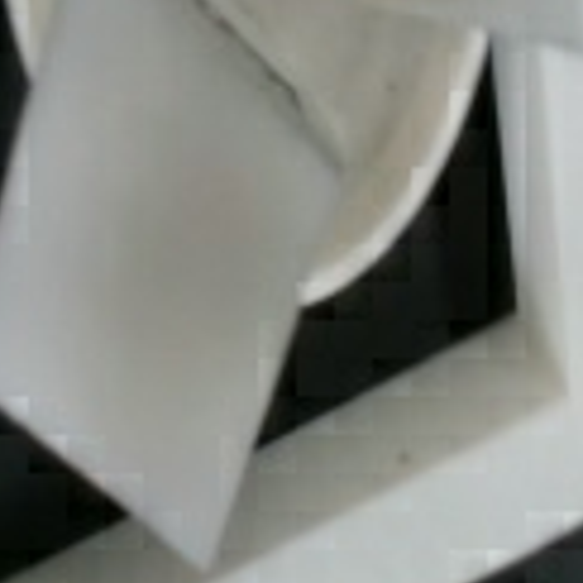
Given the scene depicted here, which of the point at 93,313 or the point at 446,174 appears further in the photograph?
the point at 446,174

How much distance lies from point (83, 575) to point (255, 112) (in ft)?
0.41

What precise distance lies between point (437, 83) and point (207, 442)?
8.8 cm

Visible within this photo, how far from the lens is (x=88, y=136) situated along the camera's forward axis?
0.284 feet

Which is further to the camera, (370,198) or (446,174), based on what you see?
(446,174)

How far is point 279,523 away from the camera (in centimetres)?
18.0

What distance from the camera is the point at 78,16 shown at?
0.276ft

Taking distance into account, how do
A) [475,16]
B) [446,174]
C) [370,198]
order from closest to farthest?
[475,16], [370,198], [446,174]

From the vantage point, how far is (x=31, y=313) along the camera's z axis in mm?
90

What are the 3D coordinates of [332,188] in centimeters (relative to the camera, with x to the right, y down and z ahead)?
(0.5, -0.7, 9.1)

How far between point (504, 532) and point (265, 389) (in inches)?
4.11

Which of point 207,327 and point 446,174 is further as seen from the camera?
point 446,174

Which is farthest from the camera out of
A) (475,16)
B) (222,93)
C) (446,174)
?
(446,174)

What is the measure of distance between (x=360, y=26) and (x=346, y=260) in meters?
0.03

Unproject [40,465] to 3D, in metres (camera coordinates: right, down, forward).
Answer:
(-0.066, 0.026, 0.196)

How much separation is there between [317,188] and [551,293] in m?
0.10

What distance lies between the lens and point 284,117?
9.0 cm

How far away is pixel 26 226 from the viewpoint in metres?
0.09

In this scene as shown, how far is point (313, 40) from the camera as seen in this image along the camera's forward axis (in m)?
0.17

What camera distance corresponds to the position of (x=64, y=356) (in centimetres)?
9.1

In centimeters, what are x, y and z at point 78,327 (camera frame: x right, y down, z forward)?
(-2.6, 0.2, 9.1)

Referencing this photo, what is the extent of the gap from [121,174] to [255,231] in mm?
16

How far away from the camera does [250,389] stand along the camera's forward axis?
9.4cm
